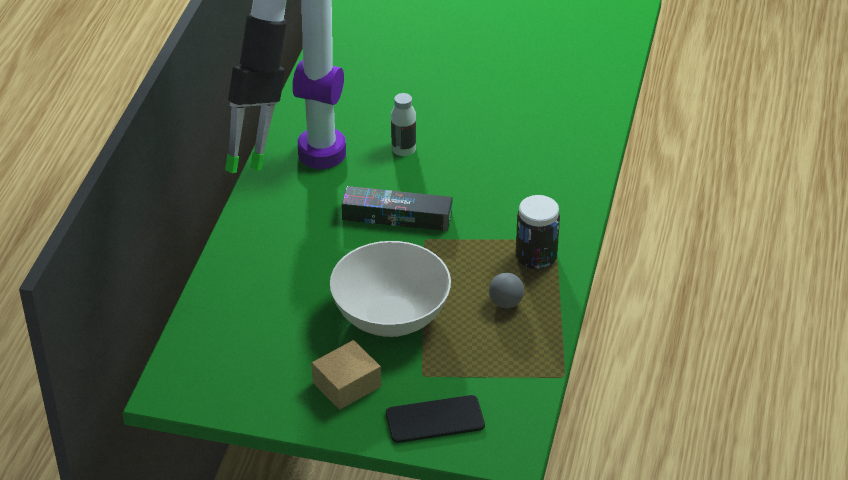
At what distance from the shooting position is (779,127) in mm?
4448

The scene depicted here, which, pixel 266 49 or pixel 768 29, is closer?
pixel 266 49

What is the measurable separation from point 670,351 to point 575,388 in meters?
0.242

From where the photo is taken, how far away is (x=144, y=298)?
118.01 inches

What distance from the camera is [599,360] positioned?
384.9 cm

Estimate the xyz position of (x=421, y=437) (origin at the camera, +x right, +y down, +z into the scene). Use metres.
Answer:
(-0.004, 0.293, 2.617)

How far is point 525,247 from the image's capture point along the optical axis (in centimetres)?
286.3

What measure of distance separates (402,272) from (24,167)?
1.779 meters

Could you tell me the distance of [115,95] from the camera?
4.551 meters

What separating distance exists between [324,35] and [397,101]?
0.652ft

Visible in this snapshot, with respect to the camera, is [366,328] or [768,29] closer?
[366,328]

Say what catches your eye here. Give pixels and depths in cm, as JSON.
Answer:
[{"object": "ball", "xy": [506, 290], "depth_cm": 278.7}, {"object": "bottle", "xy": [403, 126], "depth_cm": 306.5}]

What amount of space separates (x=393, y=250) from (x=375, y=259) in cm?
3.3

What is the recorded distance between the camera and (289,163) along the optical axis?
309.6 centimetres

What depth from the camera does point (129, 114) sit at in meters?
2.811

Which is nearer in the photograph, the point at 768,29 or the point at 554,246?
the point at 554,246

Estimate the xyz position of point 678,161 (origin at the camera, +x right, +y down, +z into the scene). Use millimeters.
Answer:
(628, -194, 4350)

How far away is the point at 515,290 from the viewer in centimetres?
279.0
